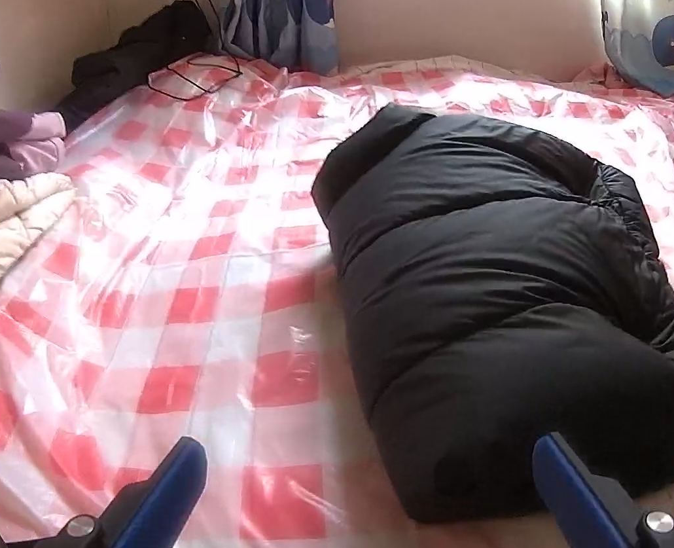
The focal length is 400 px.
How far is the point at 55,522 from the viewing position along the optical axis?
0.184 m

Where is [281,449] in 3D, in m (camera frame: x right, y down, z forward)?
(-0.040, 0.119, 0.256)

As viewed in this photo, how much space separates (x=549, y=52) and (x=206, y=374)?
1212 mm

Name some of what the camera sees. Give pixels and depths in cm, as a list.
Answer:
- bed (106,309): 38.6 cm

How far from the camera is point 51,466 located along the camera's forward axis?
0.215 m

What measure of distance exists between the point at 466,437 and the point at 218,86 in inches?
31.56

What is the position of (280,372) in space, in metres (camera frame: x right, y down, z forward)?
(-0.046, 0.078, 0.316)

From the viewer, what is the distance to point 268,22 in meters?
0.855

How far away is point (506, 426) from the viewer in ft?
0.525

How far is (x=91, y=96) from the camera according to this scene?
59.7 cm

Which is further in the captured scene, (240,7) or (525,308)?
(240,7)

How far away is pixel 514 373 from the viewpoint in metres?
0.169

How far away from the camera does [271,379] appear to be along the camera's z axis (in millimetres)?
311

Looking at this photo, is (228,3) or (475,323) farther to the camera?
(228,3)

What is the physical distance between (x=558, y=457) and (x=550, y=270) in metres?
0.137

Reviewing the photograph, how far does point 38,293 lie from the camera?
32.3cm

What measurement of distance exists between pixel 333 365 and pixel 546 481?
0.233 m

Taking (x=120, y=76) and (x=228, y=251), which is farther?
(x=120, y=76)
